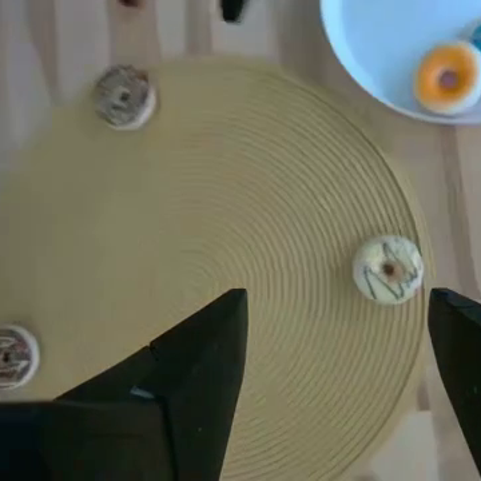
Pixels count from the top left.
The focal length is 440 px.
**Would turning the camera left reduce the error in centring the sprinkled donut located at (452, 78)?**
No.

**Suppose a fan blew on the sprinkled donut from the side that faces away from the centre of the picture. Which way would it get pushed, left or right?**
Left.

